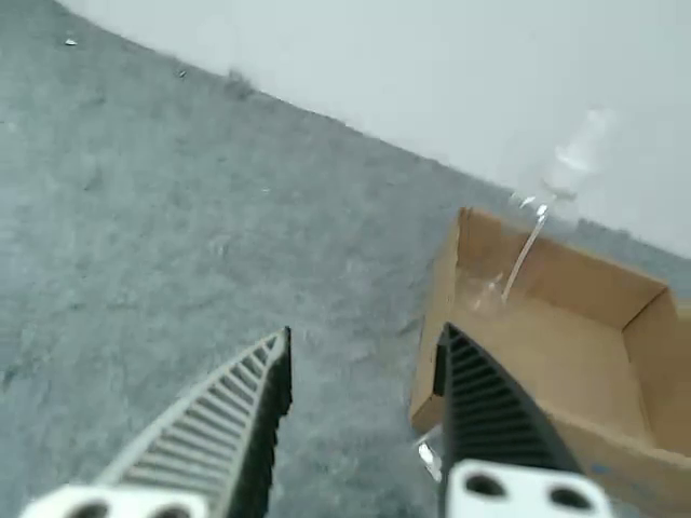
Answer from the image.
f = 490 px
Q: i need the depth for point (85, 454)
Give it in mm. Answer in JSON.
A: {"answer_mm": 224}
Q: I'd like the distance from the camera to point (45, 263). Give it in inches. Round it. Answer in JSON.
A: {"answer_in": 12}
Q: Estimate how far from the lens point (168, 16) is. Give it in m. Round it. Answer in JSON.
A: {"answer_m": 0.55}
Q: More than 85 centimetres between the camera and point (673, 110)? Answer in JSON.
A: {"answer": false}
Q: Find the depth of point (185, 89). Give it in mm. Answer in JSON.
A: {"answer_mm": 509}
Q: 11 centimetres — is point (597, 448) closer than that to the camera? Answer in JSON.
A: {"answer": false}
